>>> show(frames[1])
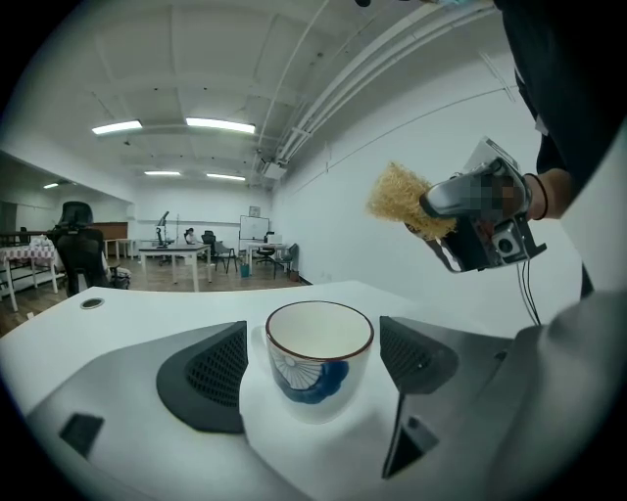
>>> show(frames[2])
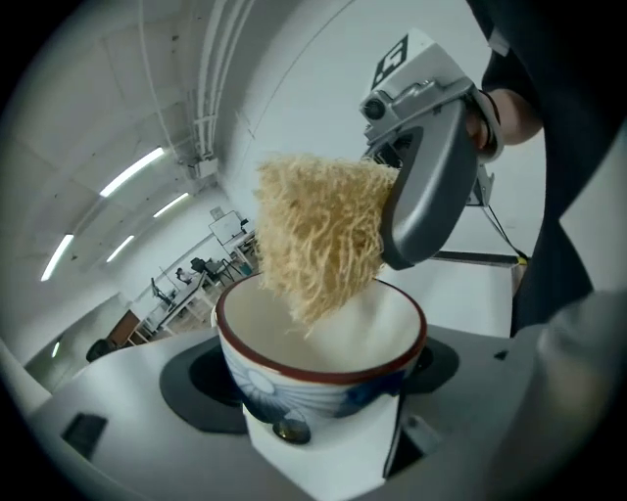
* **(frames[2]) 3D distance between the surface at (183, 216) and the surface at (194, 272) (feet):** 6.8
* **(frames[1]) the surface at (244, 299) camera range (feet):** 1.1
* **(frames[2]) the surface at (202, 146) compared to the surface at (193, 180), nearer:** surface at (202, 146)
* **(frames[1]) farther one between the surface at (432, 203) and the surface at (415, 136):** surface at (415, 136)
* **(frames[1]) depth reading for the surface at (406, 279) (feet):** 4.1
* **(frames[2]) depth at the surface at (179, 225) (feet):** 13.8
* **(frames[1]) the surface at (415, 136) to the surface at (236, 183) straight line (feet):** 19.6
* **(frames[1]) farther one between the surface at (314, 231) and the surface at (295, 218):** surface at (295, 218)
